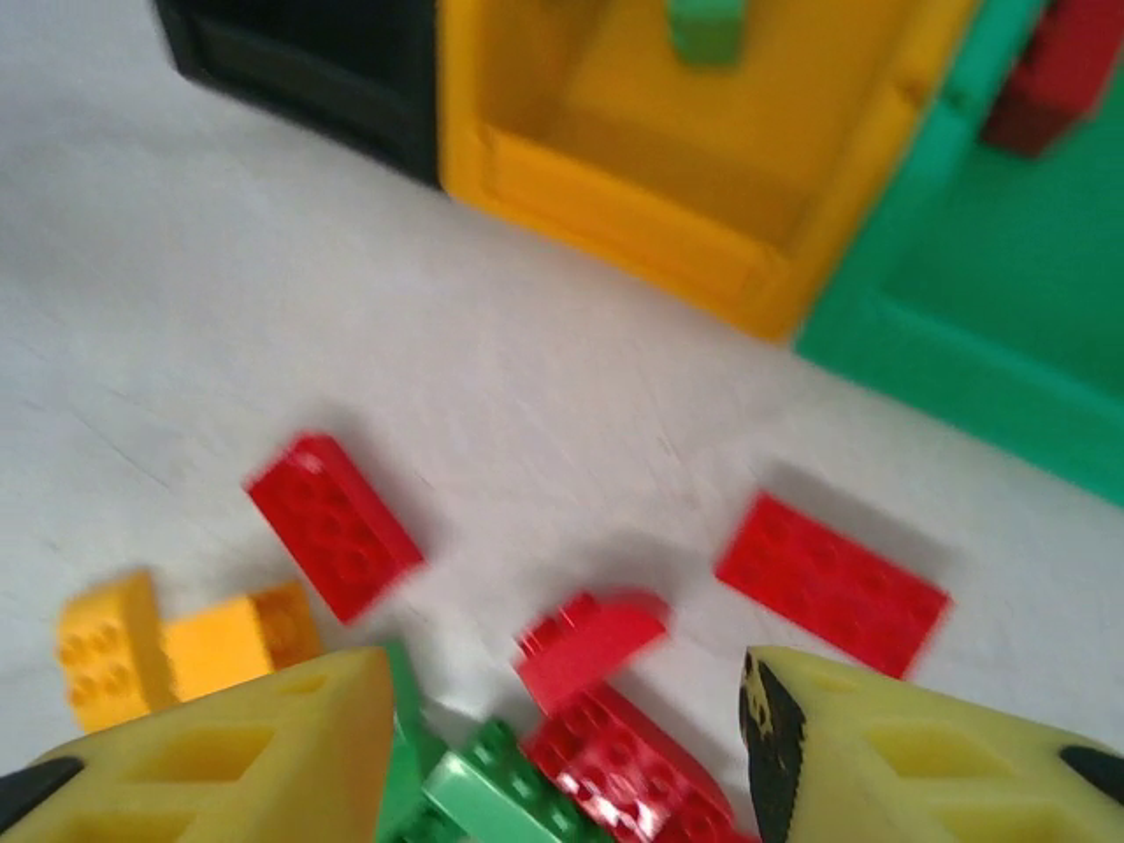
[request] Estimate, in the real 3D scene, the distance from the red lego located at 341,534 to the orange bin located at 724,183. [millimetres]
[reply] 180
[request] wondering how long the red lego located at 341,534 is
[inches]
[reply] 2.4
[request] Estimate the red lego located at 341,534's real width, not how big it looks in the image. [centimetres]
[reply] 3.6
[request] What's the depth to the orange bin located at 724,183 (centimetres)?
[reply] 23.7
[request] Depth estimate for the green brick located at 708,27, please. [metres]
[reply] 0.218
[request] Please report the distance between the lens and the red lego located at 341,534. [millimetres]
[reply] 242
